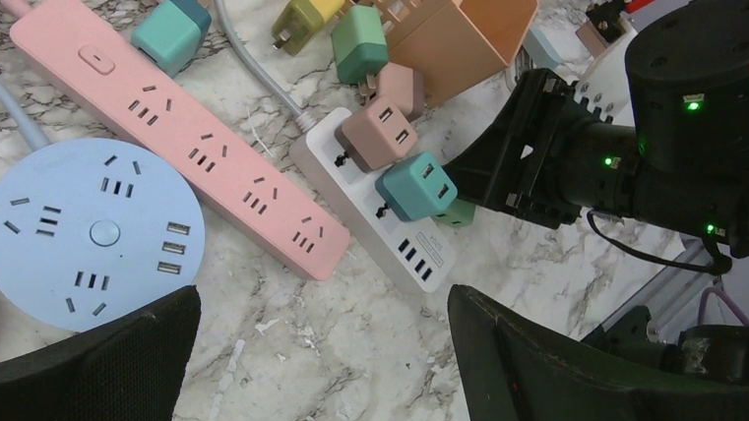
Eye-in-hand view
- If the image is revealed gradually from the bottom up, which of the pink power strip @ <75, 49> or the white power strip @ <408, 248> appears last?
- The pink power strip
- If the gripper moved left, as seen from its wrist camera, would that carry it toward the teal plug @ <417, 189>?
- No
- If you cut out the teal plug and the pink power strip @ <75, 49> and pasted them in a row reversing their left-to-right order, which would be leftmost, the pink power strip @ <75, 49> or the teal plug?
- The teal plug
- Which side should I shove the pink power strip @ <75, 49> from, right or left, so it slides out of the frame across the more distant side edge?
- Left
